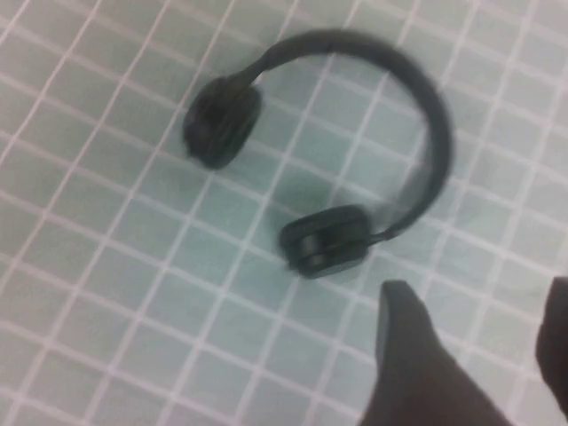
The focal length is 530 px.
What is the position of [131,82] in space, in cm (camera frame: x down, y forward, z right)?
(-11.6, 45.5, -12.2)

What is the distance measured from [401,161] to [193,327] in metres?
0.222

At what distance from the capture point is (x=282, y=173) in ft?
1.481

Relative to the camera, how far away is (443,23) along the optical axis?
49.6cm

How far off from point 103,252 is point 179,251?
0.058m

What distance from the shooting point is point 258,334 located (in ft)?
1.359

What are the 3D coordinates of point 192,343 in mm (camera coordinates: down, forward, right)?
(95, 408, -64)

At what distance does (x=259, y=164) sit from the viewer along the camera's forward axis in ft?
1.480

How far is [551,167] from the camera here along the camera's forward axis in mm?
474

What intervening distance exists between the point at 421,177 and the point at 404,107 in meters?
0.065

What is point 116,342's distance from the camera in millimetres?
403

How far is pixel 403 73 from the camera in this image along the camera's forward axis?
46.5 centimetres

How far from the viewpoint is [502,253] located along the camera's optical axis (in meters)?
0.452

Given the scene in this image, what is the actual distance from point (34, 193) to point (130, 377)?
162mm

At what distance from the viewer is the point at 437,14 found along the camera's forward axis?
0.498m

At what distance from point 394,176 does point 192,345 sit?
21.8cm

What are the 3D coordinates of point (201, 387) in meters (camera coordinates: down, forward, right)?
(0.125, 0.400, -0.056)

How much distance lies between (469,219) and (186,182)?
23.9cm
